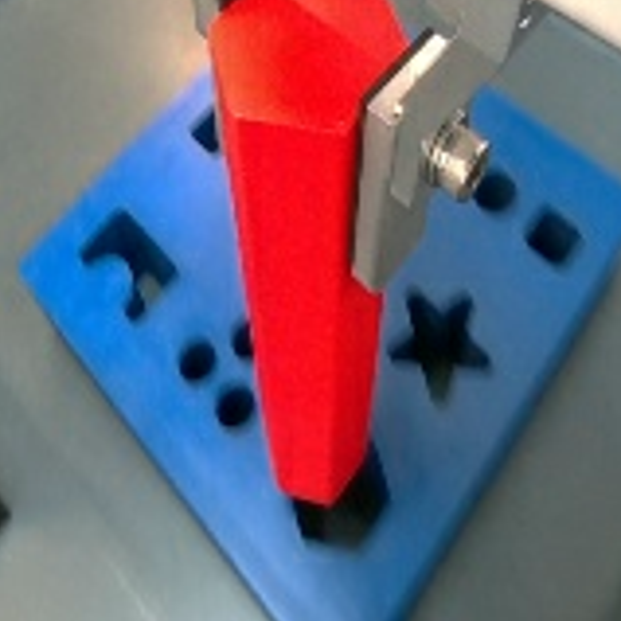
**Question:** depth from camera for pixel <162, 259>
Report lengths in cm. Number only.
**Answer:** 32.3

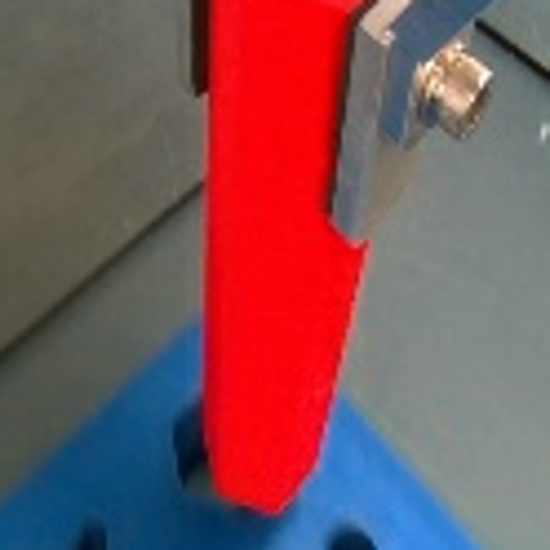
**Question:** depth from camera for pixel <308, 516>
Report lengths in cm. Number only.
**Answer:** 25.4

